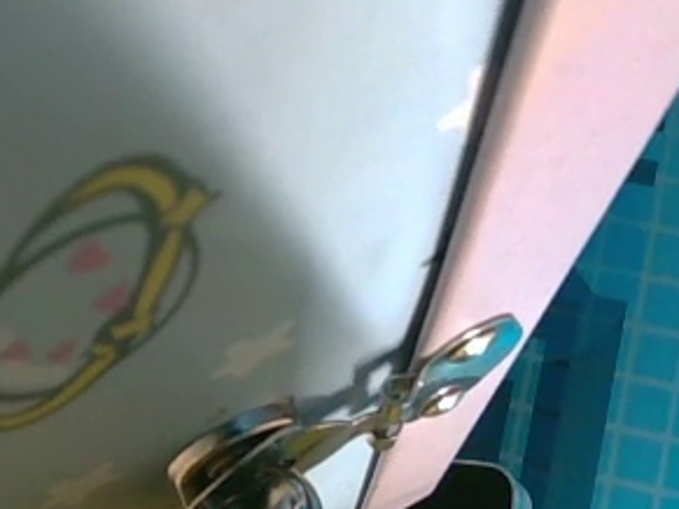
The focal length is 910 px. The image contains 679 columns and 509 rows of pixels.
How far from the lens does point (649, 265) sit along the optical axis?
0.691m

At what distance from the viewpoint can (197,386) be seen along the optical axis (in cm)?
6.3

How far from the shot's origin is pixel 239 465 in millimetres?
73

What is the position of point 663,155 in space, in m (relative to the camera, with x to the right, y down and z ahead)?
(0.243, -0.074, 0.705)

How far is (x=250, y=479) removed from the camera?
7.6 centimetres

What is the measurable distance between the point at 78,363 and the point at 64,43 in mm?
25

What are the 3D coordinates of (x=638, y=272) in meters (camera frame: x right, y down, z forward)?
(0.220, 0.013, 0.691)

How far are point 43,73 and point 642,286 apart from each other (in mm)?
697

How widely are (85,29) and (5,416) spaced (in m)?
0.029

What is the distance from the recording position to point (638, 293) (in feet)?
2.259

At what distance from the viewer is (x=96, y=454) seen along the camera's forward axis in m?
0.065

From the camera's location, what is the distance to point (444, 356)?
3.20 inches

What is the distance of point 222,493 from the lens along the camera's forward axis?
7.7 cm

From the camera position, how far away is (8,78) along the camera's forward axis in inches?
1.27

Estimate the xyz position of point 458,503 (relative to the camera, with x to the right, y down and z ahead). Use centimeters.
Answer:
(2.8, 5.9, 21.6)
